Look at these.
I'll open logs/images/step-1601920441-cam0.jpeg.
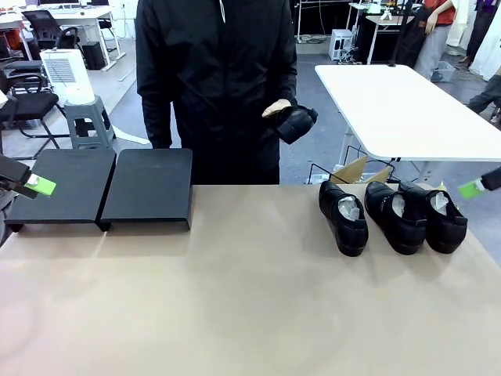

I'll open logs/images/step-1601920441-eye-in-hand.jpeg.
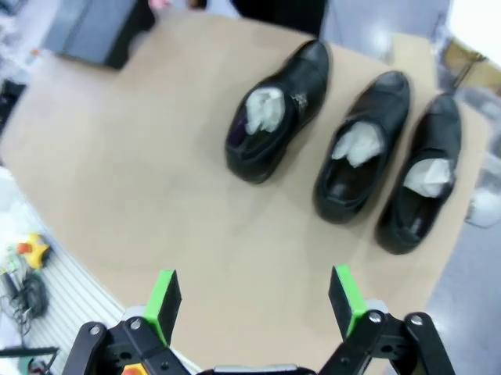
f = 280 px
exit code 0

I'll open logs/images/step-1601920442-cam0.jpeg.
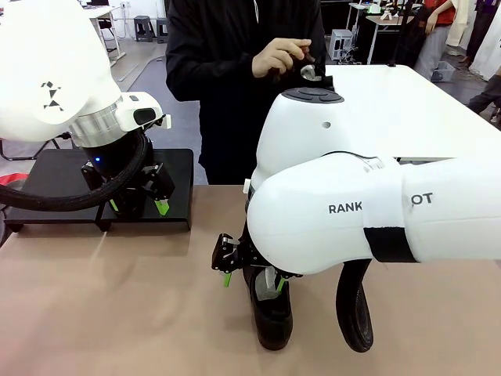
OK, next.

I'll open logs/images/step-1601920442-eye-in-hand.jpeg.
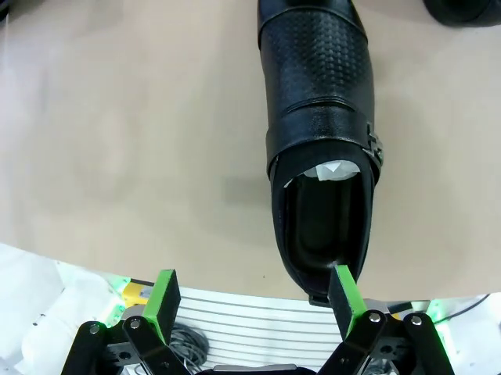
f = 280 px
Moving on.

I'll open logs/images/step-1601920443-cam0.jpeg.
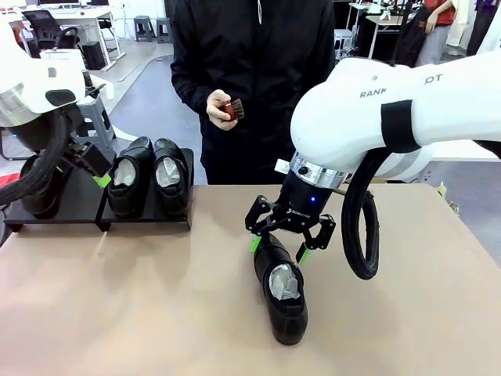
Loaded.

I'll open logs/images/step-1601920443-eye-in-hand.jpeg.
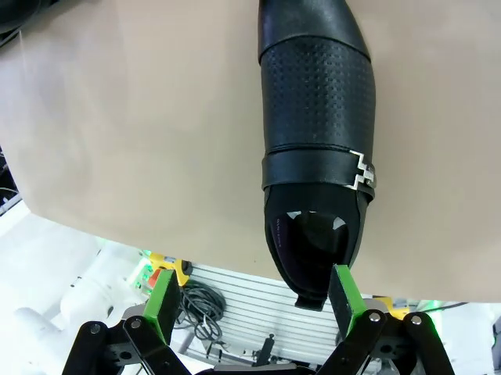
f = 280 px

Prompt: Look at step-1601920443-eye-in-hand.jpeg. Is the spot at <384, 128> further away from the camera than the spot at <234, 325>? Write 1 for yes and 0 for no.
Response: 0

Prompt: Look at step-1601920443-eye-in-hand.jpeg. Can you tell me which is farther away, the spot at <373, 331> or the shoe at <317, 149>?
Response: shoe at <317, 149>

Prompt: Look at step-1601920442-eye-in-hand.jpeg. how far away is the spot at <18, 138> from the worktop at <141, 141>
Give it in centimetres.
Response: 22.2

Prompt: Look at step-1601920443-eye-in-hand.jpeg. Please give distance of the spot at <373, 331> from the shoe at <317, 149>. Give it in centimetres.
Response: 11.8

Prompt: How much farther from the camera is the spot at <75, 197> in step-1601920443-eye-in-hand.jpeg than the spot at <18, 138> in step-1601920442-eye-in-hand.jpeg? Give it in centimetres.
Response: 13.0

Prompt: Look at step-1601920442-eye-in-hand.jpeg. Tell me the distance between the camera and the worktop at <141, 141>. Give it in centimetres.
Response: 27.2

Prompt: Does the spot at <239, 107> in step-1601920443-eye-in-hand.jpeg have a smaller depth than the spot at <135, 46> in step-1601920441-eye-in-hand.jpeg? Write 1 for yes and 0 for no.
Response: 1

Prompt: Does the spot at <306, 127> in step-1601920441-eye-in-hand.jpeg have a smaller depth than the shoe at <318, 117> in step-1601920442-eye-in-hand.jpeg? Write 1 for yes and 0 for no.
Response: 0

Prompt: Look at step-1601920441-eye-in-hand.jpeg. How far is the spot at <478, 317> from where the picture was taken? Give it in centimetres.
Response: 96.9

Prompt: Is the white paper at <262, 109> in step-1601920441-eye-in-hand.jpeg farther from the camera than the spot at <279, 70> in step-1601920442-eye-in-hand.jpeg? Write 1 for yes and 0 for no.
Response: 1

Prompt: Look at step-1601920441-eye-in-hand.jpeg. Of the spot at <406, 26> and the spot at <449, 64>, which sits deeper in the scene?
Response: spot at <406, 26>

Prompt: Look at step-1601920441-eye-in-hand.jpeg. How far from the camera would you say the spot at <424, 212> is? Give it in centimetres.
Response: 32.7

